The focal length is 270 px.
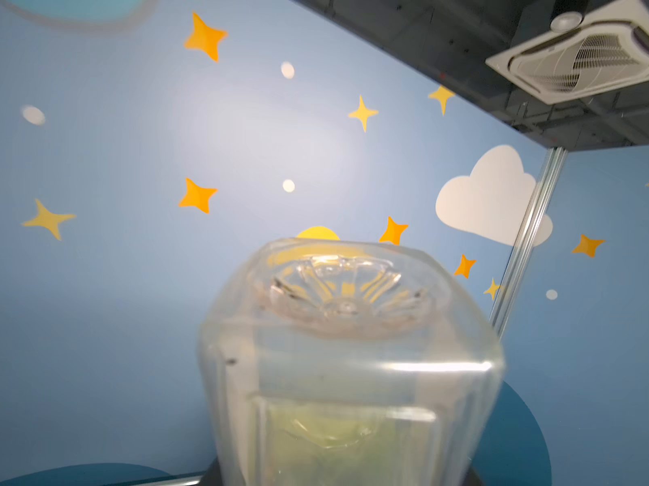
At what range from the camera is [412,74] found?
527 millimetres

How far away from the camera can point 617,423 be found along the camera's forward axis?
0.495 metres

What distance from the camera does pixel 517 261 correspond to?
703mm

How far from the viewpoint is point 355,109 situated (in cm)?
50.3

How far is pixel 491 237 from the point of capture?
692 mm

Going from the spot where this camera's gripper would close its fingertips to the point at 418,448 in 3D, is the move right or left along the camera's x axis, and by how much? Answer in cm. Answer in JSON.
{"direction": "right", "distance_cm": 2.5}

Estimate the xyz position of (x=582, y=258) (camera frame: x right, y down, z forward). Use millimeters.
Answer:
(581, 34, 593)

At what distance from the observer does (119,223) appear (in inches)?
16.43

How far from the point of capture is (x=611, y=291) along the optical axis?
53.9 centimetres

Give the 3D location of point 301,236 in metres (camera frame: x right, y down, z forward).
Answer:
(-0.043, -0.009, 0.521)

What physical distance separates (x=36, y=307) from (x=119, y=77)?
0.329 metres

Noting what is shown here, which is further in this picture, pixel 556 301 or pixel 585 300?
pixel 556 301

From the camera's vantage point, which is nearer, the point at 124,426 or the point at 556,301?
the point at 124,426

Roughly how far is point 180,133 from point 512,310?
84.2 cm

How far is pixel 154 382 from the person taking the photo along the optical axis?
1.594ft

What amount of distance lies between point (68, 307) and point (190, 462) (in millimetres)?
374

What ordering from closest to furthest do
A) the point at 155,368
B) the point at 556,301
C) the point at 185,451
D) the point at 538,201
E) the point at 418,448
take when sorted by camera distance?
the point at 418,448, the point at 155,368, the point at 185,451, the point at 556,301, the point at 538,201

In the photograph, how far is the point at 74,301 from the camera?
41.8cm

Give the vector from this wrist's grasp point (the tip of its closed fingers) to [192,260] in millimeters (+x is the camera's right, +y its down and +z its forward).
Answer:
(-223, -27, 372)

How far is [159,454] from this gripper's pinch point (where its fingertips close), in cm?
63.1

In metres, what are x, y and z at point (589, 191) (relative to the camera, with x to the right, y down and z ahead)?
(0.600, -0.108, 0.603)

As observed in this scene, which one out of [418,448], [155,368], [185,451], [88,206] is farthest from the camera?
[185,451]

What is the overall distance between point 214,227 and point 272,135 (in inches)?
6.78

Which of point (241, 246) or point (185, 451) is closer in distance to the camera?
point (241, 246)

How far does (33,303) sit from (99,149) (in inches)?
9.13

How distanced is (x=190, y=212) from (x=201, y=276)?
10.3cm

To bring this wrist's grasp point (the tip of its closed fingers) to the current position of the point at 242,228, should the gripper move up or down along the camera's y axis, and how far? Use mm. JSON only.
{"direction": "up", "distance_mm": 78}
